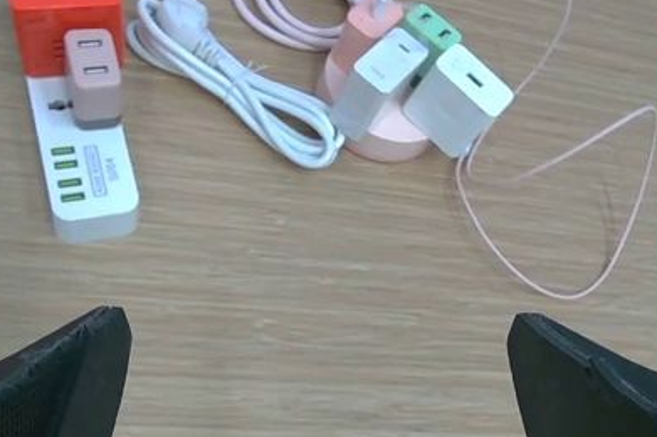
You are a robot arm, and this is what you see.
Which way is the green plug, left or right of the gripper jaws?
Right.
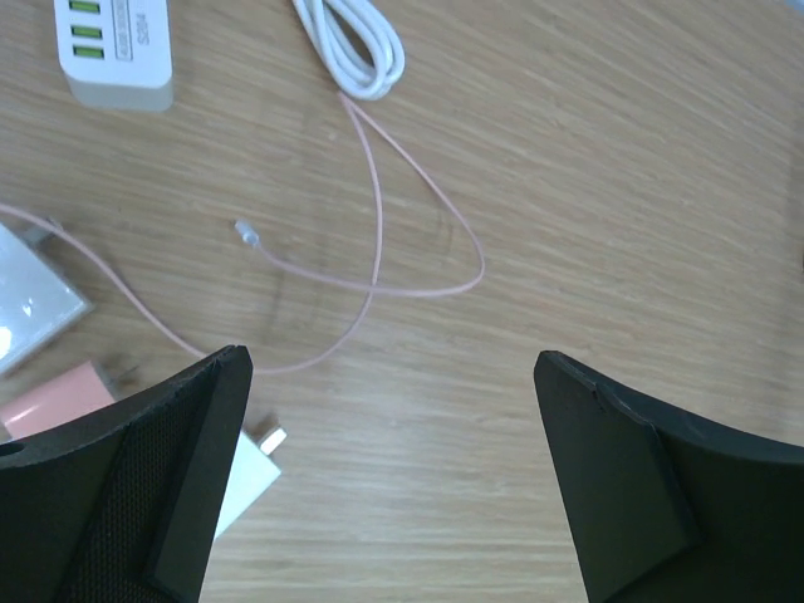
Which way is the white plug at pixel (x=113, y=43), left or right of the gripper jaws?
Left.
